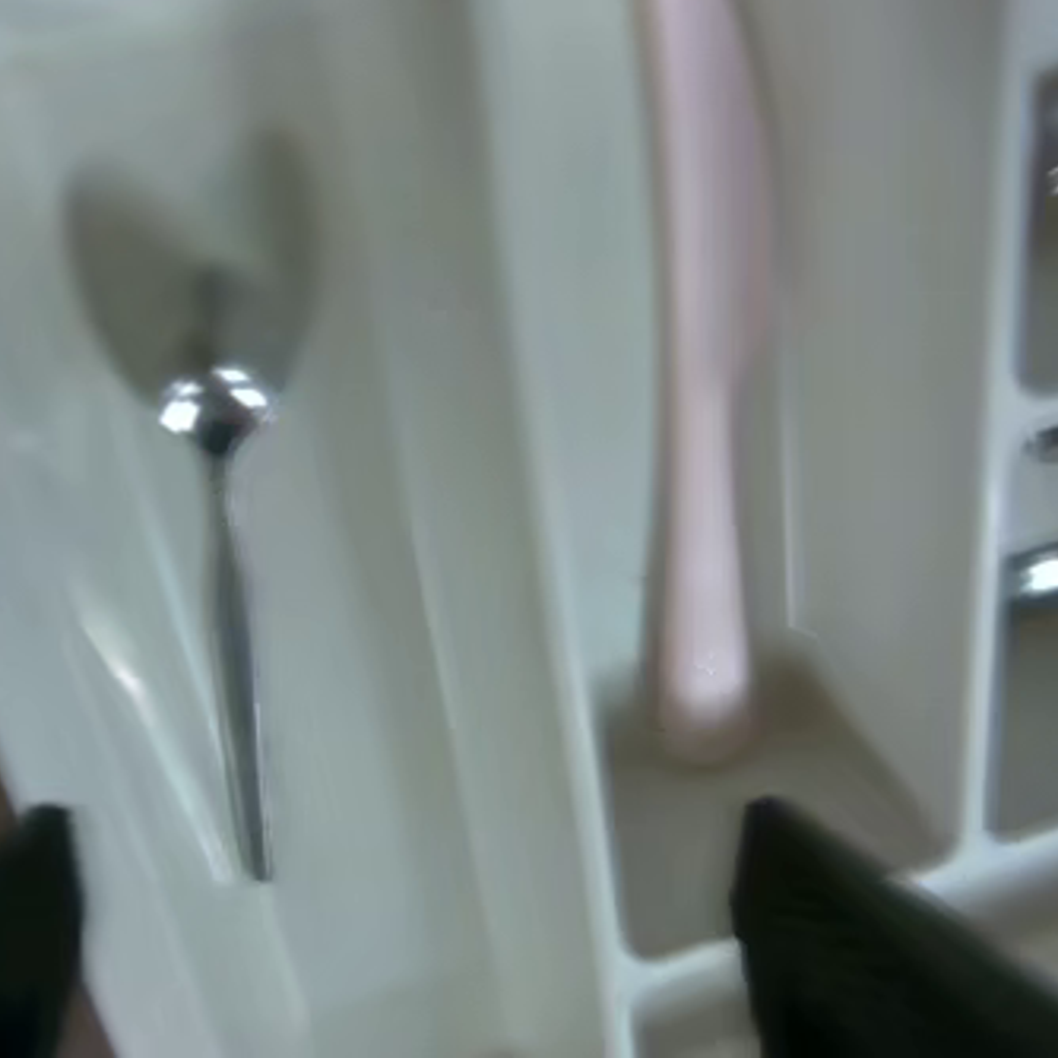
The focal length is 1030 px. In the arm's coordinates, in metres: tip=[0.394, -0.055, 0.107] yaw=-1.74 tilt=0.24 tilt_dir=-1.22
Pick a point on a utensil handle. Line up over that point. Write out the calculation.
Utensil handle: pixel (232, 597)
Spot straight below the gripper: (288, 471)
Gap right in the picture ≈ -0.012 m
Gap up in the picture ≈ -0.026 m
Picture right, in the arm's axes = (cos(yaw), sin(yaw)) = (cos(-1.74), sin(-1.74)) = (-0.168, -0.986)
Picture up, in the arm's axes = (-sin(yaw), cos(yaw)) = (0.986, -0.168)
Move = gap right * picture right + gap up * picture up = -0.012 * (-0.168, -0.986) + (-0.026) * (0.986, -0.168) = (-0.024, 0.016) m
New position = tip + move = (0.394, -0.055) + (-0.024, 0.016) = (0.370, -0.039) m
Length of the move = sqrt((-0.024)^2 + 0.016^2) = 0.029 m
Lined up already (within 0.02 m)? 0.029 >= 0.02, so no
